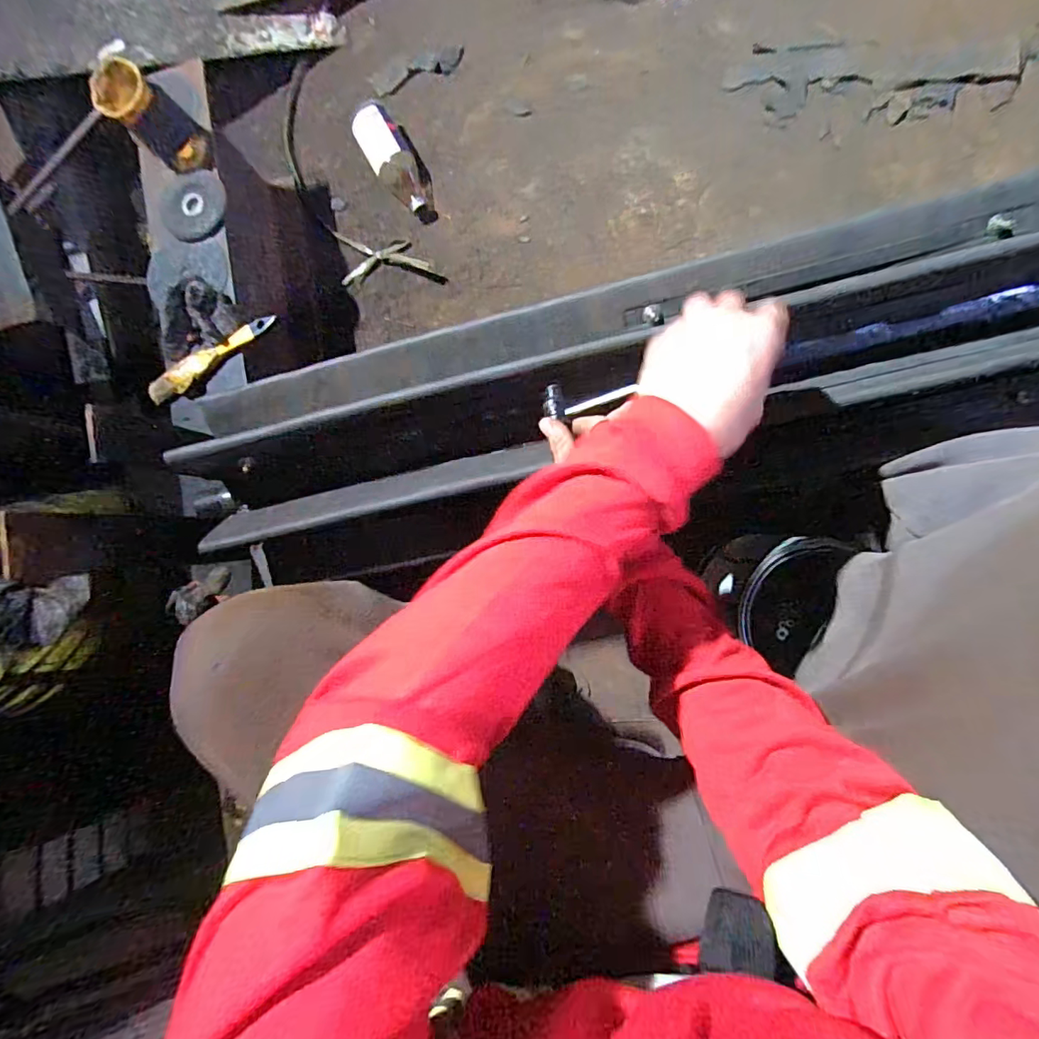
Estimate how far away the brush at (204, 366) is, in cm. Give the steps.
Edges: (152, 402), (277, 321)
Actual size across the line of sight ≈ 17.4 cm
Apparent size = √((277 − 152)² + (402 − 321)²) = 149 px
Focal length ≈ 500 px
Distance from the camera = focal length × actual size ÷ apparent size = 500 × 17.4 ÷ 149 = 58.4 cm
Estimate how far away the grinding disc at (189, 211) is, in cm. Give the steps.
Edges: (194, 172), (193, 243)
Actual size across the line of sight ≈ 8.6 cm
Apparent size = √((194 − 193)² + (243 − 172)²) = 71 px
Distance from the camera = focal length × actual size ÷ apparent size = 500 × 8.6 ÷ 71 = 60.6 cm
